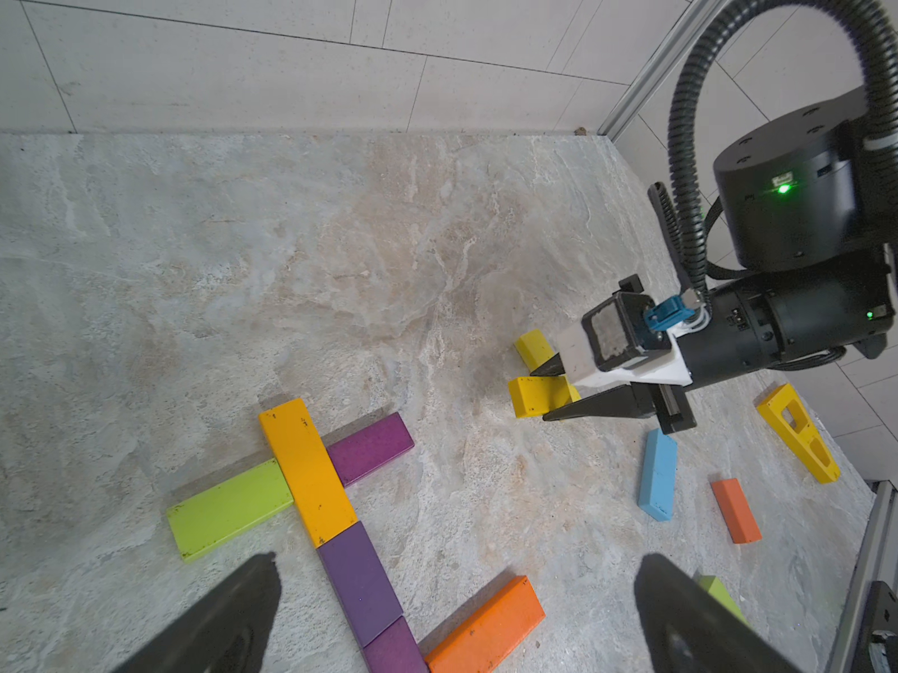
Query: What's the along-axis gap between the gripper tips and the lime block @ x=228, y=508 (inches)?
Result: about 3.7 in
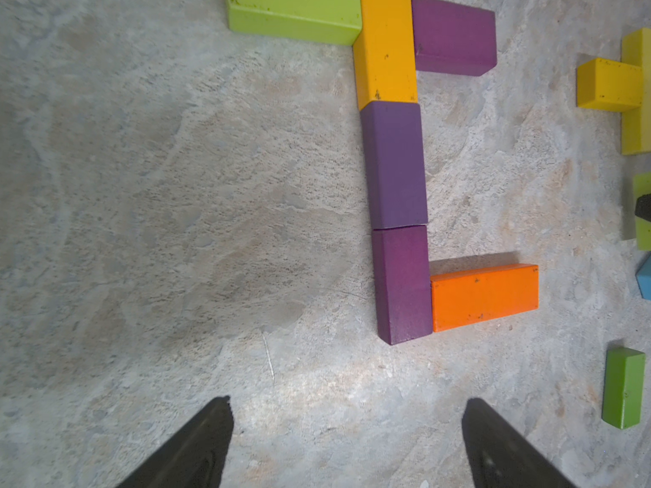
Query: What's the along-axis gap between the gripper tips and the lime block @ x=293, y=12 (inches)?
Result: about 3.5 in
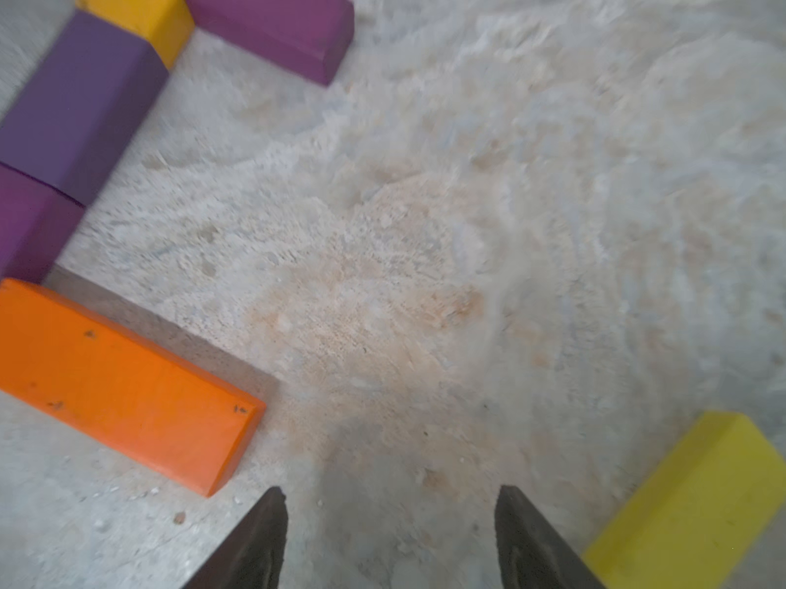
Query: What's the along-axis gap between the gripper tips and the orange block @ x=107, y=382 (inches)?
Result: about 0.9 in
